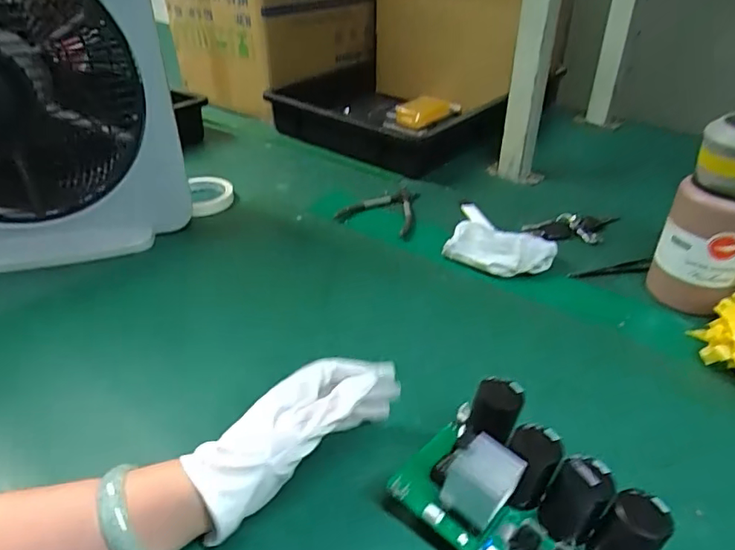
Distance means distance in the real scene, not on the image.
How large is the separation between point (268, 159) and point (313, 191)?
0.461 ft

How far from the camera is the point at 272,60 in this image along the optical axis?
3.413 ft

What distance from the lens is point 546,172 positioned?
88.9 cm

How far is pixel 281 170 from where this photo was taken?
2.895 ft

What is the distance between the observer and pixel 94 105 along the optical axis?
0.600 meters

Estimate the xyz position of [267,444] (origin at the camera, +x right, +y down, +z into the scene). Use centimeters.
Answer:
(-6.6, 11.1, 35.5)

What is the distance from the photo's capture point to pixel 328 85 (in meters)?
1.166

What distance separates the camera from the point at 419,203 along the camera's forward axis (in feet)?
2.659

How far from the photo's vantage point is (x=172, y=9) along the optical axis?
1.016 metres

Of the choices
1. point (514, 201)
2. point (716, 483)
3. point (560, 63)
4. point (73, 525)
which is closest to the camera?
point (73, 525)

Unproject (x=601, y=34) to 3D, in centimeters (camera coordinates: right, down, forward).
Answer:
(43.6, -44.8, 100.6)

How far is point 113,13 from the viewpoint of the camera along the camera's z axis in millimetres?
532

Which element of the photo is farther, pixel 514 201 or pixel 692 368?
pixel 514 201

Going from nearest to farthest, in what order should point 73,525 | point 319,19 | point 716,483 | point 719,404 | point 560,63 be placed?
point 73,525 < point 716,483 < point 719,404 < point 319,19 < point 560,63

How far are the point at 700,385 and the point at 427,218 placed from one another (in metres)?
0.390

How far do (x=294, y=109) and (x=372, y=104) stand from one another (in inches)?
9.30

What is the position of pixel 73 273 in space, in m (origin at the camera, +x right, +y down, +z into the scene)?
(-0.358, -0.002, 0.657)

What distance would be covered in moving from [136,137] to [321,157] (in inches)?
13.62

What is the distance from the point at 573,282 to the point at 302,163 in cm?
47.6

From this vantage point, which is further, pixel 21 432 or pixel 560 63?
pixel 560 63

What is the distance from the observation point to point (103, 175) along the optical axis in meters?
0.723

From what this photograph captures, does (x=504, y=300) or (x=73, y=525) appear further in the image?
(x=504, y=300)

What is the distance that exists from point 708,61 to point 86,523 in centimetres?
120.6
